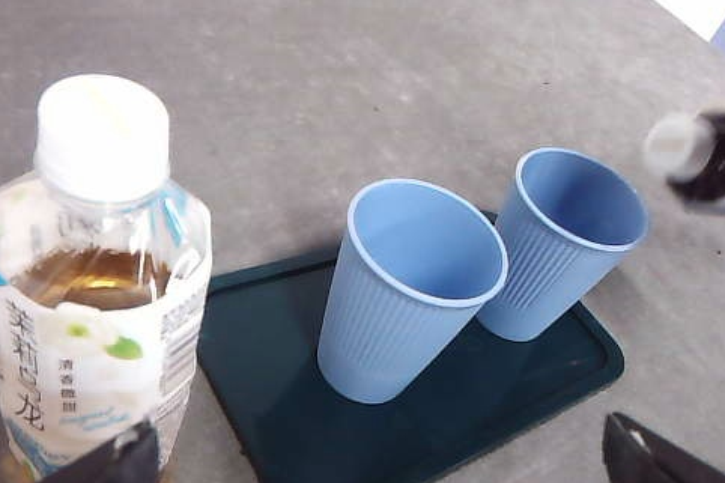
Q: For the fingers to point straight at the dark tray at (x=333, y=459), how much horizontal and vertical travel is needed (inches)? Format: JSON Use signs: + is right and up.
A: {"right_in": -1.1, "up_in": -5.8}
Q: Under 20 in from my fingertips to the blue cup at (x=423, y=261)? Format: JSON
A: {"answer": true}
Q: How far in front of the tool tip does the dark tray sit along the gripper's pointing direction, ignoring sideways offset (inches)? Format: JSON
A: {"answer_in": 7.8}
